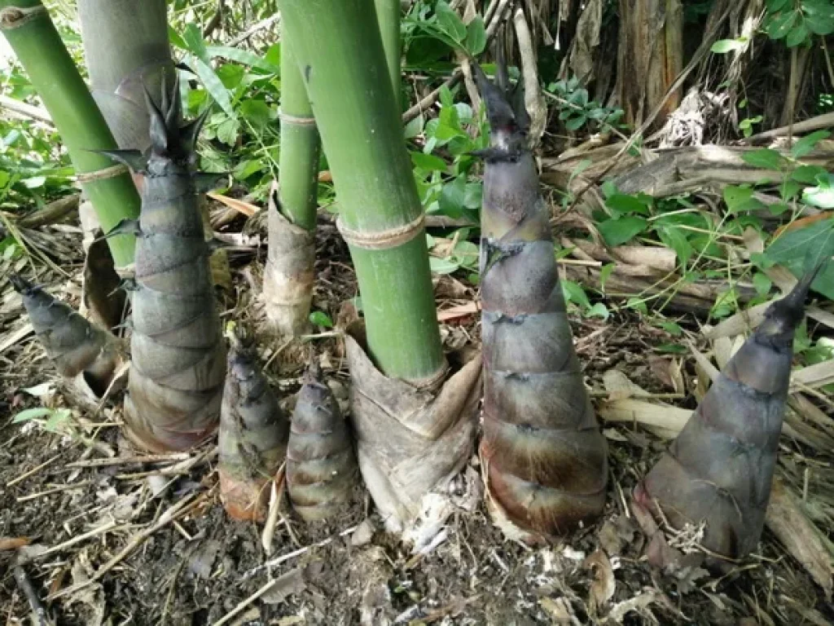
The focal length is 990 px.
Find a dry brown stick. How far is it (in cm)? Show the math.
Location: (132, 545)
Endpoints: (46, 598), (204, 493)
Apparent size = √((204 − 46)² + (598 − 493)²) = 190 px
Actual size ≈ 20.0 cm
Distance = focal length × actual size ÷ apparent size = 990 × 20.0 ÷ 190 = 104.2 cm
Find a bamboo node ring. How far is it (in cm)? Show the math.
Location: (382, 235)
Endpoints: (343, 238), (422, 231)
Apparent size = √((422 − 343)² + (238 − 231)²) = 79 px
Actual size ≈ 7.2 cm
Distance = focal length × actual size ÷ apparent size = 990 × 7.2 ÷ 79 = 90.2 cm
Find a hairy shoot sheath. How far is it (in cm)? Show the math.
Location: (530, 351)
Endpoints: (500, 74), (550, 531)
Apparent size = √((550 − 500)² + (531 − 74)²) = 460 px
Actual size ≈ 41.9 cm
Distance = focal length × actual size ÷ apparent size = 990 × 41.9 ÷ 460 = 90.2 cm
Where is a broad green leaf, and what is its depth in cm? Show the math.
Location: (213, 85)
Endpoints: (193, 57), (234, 116)
Apparent size = √((234 − 193)² + (116 − 57)²) = 72 px
Actual size ≈ 11.3 cm
Distance = focal length × actual size ÷ apparent size = 990 × 11.3 ÷ 72 = 155.4 cm
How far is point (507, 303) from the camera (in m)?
0.879
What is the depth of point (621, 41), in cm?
186.8
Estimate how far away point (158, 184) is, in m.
0.973
